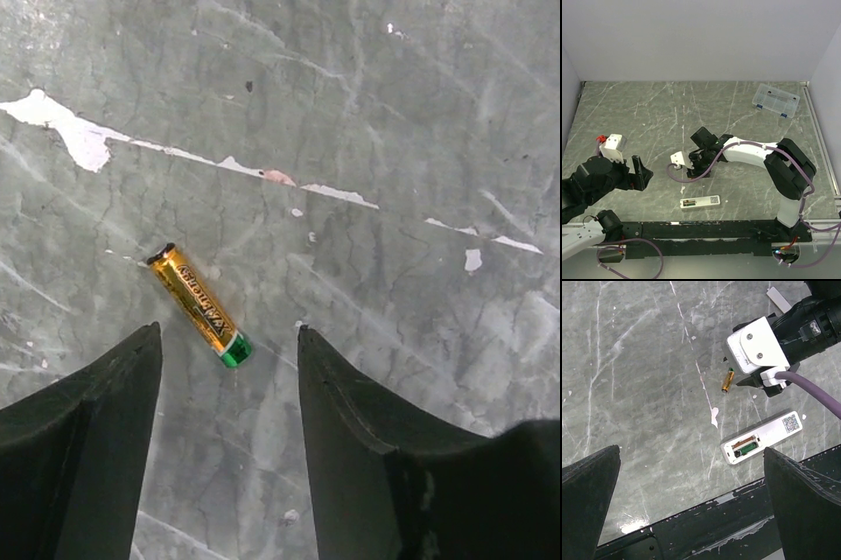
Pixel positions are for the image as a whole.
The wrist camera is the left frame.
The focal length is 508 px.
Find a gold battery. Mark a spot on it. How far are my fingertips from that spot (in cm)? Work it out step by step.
Where the fingertips would meet: at (226, 341), depth: about 14.9 cm
Gold battery: at (199, 307), depth: about 15.2 cm
Ahead = object depth - fingertip depth = 15.2 - 14.9 = 0.3 cm
Right of the fingertips: about -0.8 cm
Down from the fingertips: about -1.0 cm
Total distance = sqrt(ahead^2 + right^2 + down^2) = sqrt(0.3^2 + (-0.8)^2 + (-1.0)^2) = 1.3 cm
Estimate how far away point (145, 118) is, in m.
0.15
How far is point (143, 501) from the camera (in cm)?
17.9
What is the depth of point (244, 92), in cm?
14.6
